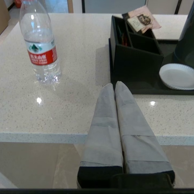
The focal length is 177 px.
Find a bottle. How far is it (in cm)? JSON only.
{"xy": [41, 46], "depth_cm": 36.2}
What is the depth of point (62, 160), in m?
1.242
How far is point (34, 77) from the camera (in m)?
0.466
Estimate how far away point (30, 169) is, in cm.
75.7
